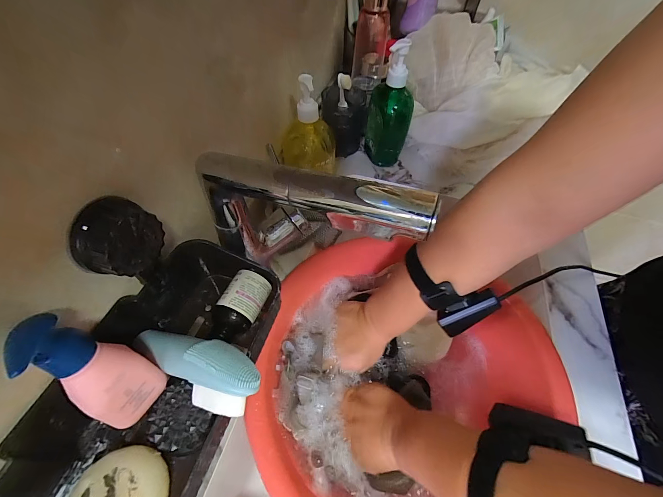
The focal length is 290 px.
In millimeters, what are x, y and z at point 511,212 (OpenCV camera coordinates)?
(149, -30, 238)

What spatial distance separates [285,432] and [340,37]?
0.74 meters

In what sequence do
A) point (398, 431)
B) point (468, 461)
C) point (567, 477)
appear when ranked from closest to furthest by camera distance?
point (567, 477)
point (468, 461)
point (398, 431)

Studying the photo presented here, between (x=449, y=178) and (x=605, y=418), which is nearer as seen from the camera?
(x=605, y=418)

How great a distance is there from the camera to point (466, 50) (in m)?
0.48

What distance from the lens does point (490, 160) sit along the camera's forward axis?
1.649 ft

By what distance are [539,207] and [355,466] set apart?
32.1cm

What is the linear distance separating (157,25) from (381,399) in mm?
845

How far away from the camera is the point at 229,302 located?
266mm

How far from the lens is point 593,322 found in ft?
1.23

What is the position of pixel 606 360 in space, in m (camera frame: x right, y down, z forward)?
(0.331, 0.135, 0.346)

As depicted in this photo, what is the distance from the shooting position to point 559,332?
0.37 m

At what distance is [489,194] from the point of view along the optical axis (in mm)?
246

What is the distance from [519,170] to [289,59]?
25.91 inches

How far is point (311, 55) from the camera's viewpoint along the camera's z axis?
0.68 meters

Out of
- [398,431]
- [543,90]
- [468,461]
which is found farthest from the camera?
[543,90]

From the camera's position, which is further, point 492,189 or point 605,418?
point 605,418

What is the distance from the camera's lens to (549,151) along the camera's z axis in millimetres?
211

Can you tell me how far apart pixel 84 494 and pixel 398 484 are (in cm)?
28.1

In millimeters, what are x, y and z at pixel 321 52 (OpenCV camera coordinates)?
(-23, -459, 674)

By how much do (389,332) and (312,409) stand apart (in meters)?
0.13

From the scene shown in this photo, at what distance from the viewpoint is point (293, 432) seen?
0.32 m

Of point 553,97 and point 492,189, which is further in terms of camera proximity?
point 553,97
